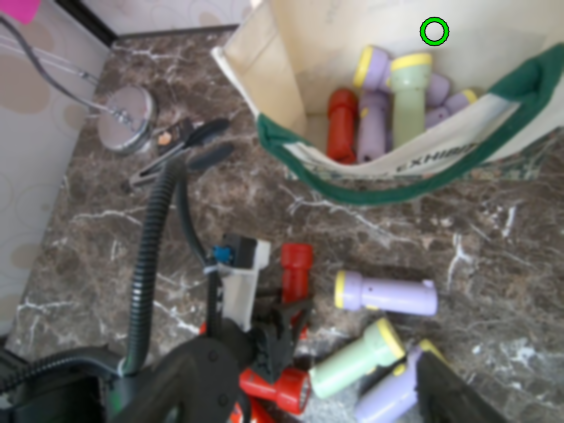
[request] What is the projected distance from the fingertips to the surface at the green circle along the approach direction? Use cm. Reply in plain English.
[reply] 31.0 centimetres ahead.
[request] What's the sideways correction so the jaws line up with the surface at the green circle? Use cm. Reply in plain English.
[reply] About 15.3 centimetres to the right, I think.
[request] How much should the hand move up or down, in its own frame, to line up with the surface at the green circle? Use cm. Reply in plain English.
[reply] It's 14.6 centimetres up.
